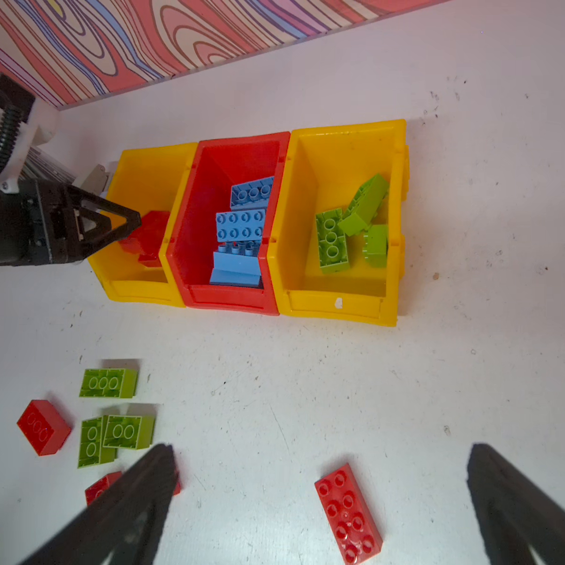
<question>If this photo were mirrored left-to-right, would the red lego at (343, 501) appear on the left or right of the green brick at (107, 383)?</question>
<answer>left</answer>
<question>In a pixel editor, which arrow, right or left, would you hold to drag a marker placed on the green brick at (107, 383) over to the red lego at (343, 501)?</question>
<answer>right</answer>
